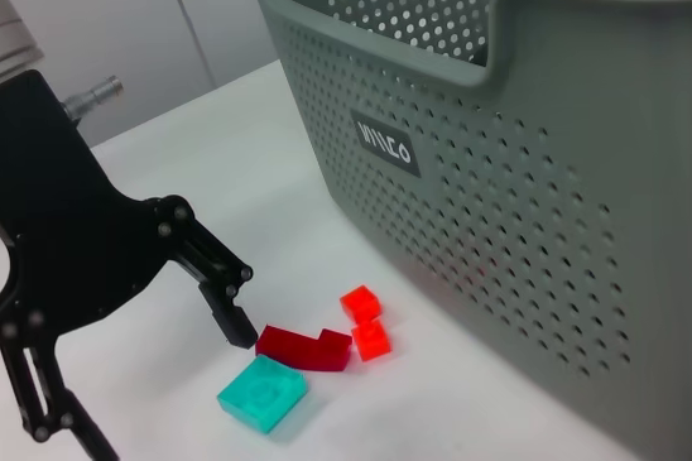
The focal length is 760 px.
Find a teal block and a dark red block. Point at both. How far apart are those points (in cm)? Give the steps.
Teal block: pixel (267, 390), depth: about 36.5 cm
Dark red block: pixel (301, 353), depth: about 38.3 cm
Offset across the image: about 2.1 cm
Depth offset = 38.3 - 36.5 = 1.8 cm
Straight-line distance = sqrt(offset across the image^2 + depth offset^2) = sqrt(2.1^2 + 1.8^2) = 2.8 cm
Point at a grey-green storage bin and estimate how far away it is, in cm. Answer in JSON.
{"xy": [537, 182], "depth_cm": 24.9}
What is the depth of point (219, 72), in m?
0.840
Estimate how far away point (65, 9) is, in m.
0.762
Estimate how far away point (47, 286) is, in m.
0.284
